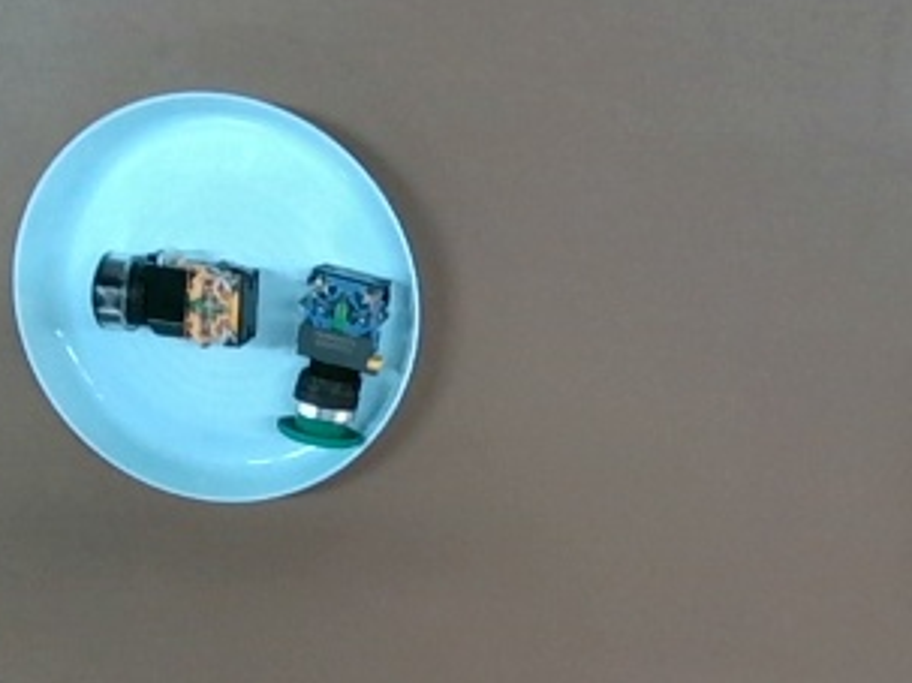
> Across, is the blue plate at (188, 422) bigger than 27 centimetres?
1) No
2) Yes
1
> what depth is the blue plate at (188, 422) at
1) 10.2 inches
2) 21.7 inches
2
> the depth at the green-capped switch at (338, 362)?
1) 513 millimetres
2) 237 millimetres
1
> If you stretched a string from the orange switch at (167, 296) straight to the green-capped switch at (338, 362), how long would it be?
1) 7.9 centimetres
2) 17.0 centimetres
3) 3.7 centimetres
1
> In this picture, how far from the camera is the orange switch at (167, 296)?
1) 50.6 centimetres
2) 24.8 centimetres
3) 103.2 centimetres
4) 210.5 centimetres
1
